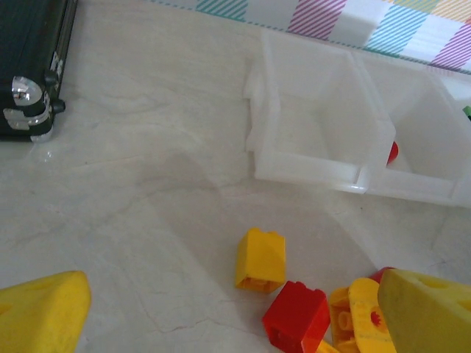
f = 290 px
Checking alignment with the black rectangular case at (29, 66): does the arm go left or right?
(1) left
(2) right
(1)
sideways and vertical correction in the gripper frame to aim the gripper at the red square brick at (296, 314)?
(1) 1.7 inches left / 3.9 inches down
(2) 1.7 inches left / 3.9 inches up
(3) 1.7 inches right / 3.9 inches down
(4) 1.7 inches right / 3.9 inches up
(3)
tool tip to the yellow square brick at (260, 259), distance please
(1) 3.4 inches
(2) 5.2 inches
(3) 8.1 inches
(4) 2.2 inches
(2)
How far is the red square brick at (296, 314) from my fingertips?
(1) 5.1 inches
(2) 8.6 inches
(1)
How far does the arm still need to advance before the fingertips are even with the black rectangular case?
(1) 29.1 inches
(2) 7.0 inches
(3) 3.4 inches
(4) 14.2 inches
(2)
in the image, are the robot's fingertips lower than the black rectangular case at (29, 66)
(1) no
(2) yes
(2)
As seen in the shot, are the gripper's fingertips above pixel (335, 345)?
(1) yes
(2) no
(1)
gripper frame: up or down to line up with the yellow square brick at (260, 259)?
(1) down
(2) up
(1)
